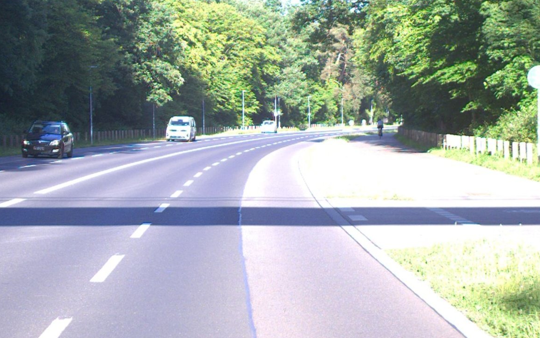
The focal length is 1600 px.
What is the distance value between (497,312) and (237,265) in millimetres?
4681

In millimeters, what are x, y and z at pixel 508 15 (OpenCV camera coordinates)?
(8464, -5405, 56821)

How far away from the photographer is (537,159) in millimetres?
46362

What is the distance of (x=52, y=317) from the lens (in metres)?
12.5

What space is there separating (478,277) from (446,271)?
775 millimetres

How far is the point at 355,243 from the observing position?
68.3 feet

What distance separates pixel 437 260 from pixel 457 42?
47.1 metres

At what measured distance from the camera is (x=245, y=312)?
12.9m

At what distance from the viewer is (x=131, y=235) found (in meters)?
21.5

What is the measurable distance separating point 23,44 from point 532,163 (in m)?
37.5

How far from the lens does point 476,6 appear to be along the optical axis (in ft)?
193

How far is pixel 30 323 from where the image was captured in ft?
39.9

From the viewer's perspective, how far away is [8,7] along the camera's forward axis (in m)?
72.0

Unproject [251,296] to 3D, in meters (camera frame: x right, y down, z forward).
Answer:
(-0.17, 1.13, 14.31)

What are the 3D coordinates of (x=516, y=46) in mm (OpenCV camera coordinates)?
(8894, -4369, 57643)

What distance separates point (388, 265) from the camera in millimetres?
17590
